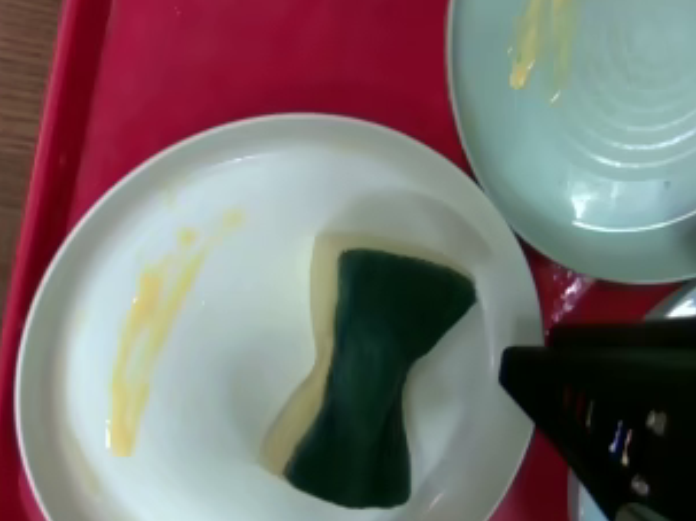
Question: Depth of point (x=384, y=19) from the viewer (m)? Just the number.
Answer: 0.264

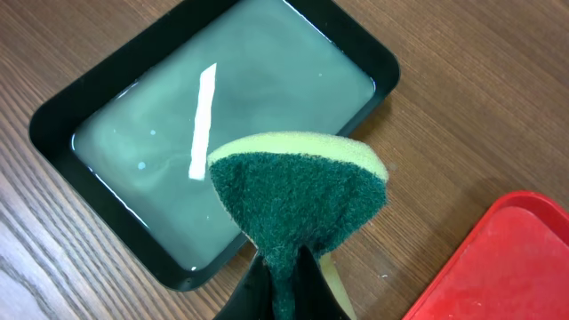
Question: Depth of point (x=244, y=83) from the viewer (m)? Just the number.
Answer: 0.282

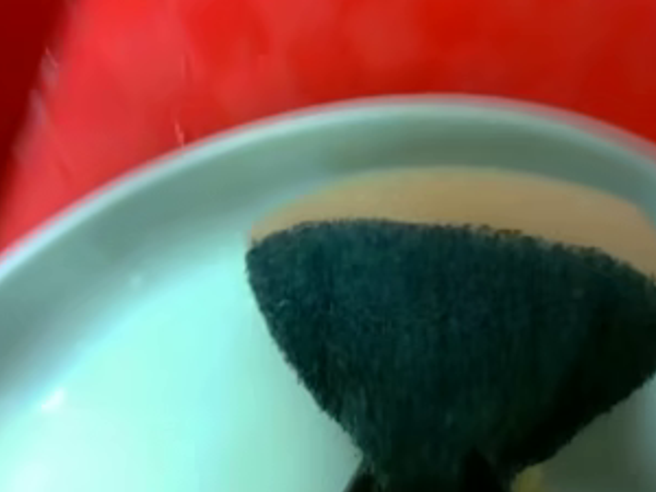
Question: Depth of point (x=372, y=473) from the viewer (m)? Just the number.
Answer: 0.082

